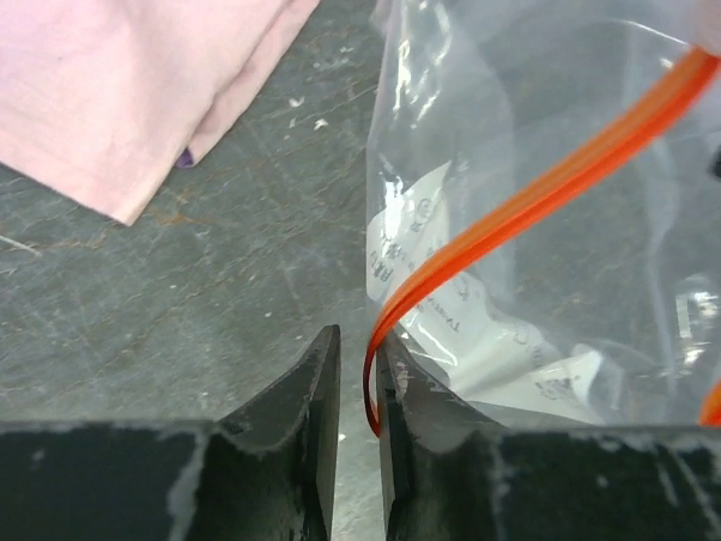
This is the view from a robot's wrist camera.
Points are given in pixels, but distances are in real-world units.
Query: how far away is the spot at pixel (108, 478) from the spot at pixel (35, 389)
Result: 281 millimeters
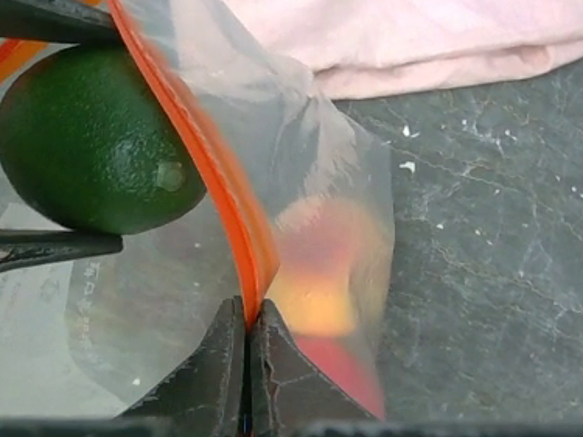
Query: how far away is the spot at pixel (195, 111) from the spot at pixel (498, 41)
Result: 324 millimeters
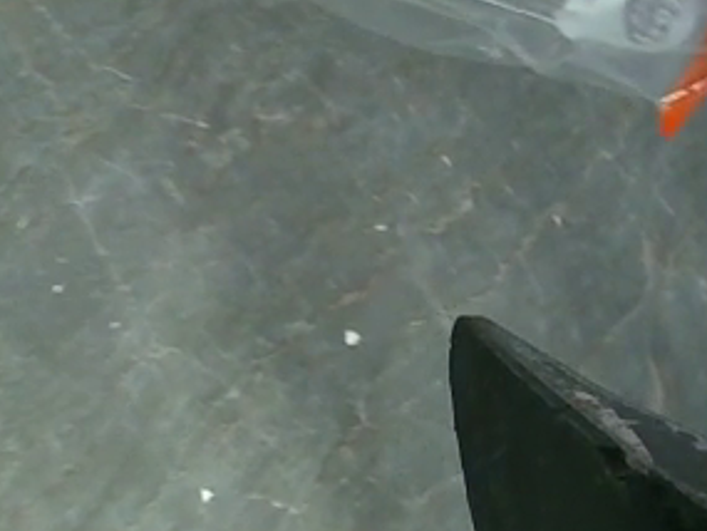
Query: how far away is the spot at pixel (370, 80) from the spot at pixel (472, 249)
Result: 96 millimeters
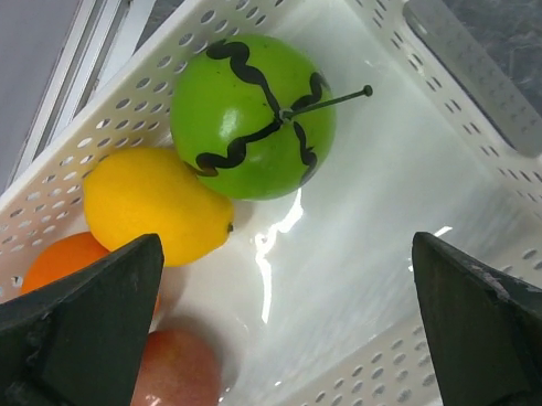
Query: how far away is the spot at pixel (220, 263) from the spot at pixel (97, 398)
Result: 187 millimeters
